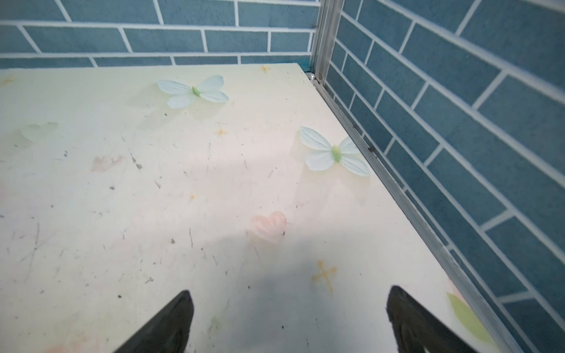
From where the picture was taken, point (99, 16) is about 0.305 meters away.
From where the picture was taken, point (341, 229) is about 0.210 meters away.
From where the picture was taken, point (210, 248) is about 0.181 meters away.
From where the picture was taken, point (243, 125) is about 0.286 meters away.
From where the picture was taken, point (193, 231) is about 0.188 meters away.
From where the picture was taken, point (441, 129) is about 0.236 meters away.
